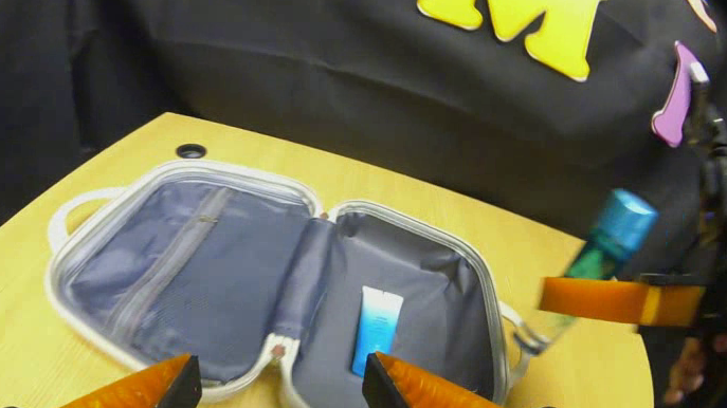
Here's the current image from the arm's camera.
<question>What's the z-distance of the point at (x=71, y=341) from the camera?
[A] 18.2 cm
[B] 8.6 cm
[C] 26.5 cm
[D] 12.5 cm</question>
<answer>A</answer>
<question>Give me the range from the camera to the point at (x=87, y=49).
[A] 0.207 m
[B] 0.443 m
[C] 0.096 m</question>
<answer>B</answer>
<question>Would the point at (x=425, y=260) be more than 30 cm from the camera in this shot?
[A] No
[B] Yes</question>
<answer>B</answer>
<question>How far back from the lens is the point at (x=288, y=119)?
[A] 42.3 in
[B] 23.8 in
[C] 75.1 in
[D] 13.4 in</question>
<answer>B</answer>
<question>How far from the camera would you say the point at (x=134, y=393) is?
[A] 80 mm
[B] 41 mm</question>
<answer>A</answer>
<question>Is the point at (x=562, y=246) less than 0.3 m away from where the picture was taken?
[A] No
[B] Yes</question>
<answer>A</answer>
